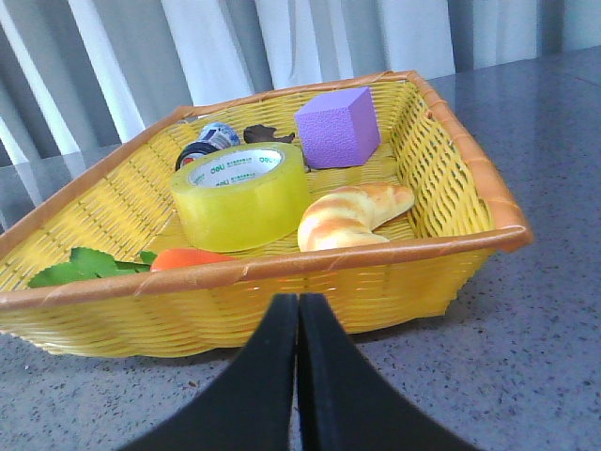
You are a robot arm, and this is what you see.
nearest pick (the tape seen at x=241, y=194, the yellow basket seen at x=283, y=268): yellow basket
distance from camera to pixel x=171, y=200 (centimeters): 45
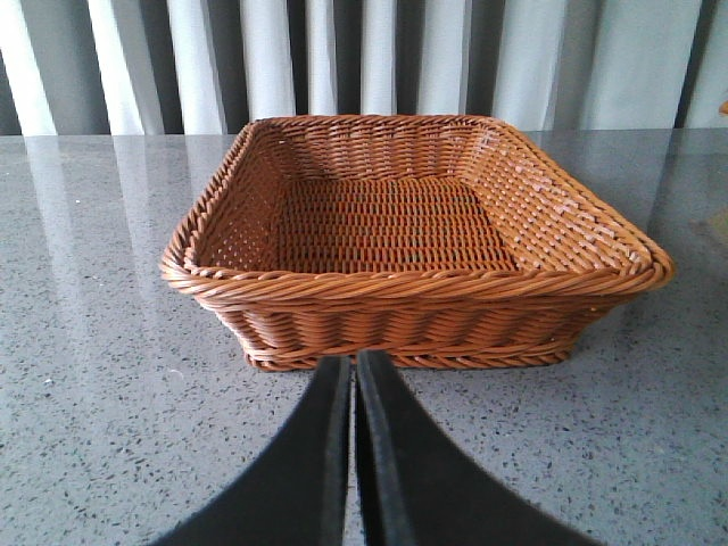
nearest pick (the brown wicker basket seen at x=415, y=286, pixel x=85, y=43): brown wicker basket seen at x=415, y=286
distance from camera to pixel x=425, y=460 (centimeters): 7
